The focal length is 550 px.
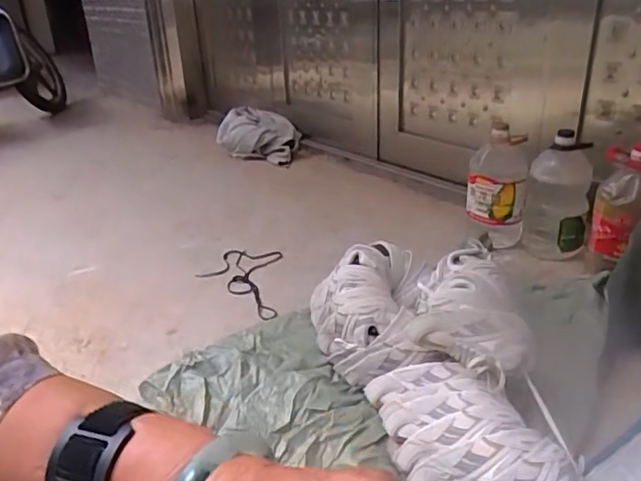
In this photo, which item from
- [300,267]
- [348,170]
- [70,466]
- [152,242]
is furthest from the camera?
[348,170]

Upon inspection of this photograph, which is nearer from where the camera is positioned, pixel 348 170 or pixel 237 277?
pixel 237 277

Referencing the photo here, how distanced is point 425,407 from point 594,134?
1137 mm

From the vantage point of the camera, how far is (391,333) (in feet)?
3.378

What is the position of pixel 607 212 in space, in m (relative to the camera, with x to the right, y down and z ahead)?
(0.691, -0.068, 1.296)

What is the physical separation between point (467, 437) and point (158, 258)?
1.167 metres

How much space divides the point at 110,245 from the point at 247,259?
52.9 centimetres

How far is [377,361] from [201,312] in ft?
1.996

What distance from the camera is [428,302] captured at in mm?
1051

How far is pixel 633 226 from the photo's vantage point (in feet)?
4.051

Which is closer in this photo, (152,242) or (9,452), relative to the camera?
(9,452)

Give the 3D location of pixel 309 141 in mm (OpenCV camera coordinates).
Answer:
(-50, -451, 2500)

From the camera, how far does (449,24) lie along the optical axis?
6.468 ft

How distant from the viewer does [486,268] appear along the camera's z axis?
1041mm

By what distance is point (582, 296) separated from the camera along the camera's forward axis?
3.534ft

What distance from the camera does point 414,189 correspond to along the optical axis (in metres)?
2.038

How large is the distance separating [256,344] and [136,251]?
802 mm

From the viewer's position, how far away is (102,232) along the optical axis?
6.431 ft

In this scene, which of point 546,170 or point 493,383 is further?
point 546,170

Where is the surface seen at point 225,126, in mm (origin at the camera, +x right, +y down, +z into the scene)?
(-461, -552, 2677)

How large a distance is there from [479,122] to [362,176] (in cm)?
54.5

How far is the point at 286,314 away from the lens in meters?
1.326

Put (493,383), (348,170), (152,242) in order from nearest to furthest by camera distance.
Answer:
1. (493,383)
2. (152,242)
3. (348,170)
